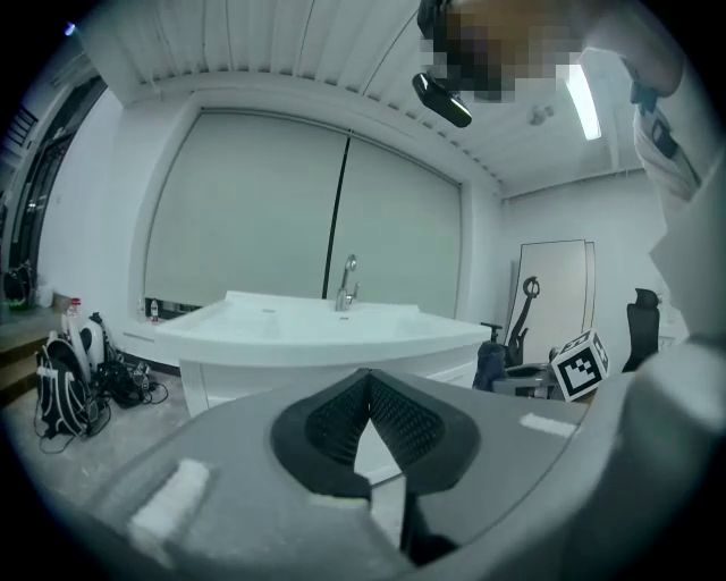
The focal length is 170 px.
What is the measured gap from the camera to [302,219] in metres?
1.341

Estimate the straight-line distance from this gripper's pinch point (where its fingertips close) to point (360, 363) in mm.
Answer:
250

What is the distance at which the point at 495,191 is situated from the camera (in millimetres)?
2067

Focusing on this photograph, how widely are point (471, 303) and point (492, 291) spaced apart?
1.825 feet

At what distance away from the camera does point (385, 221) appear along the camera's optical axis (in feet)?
5.302

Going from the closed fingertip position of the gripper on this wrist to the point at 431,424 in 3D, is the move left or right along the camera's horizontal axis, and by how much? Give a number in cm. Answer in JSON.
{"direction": "right", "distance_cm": 2.1}

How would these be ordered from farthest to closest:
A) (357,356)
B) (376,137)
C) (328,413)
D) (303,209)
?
(376,137) → (303,209) → (357,356) → (328,413)

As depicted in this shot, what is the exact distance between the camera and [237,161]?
109.1cm

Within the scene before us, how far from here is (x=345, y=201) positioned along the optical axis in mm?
1469

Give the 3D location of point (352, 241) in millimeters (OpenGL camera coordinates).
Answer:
(-96, 413, -1506)

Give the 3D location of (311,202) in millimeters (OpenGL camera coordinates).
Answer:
(-446, 732, -1362)

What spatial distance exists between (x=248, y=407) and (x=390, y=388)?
70mm

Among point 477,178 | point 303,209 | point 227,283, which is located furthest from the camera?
point 477,178

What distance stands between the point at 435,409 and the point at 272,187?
1671mm

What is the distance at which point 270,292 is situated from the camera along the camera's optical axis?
1.275 metres

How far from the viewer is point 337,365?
13.19 inches

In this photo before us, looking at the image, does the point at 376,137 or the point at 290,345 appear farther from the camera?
the point at 376,137

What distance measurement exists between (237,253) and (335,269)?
32.04 inches

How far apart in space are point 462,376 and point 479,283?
6.022 ft

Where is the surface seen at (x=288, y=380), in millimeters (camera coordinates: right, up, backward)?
(-146, -186, -298)

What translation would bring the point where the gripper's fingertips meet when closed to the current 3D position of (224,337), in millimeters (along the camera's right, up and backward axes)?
(-229, -28, -113)

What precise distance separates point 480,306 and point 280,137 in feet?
9.680

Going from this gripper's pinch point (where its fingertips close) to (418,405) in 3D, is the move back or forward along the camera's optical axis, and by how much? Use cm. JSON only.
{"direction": "back", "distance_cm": 4.4}

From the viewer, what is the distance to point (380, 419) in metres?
0.089

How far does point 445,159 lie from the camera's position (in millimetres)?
1676

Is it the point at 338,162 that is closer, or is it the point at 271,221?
the point at 271,221

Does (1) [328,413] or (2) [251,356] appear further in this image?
(2) [251,356]
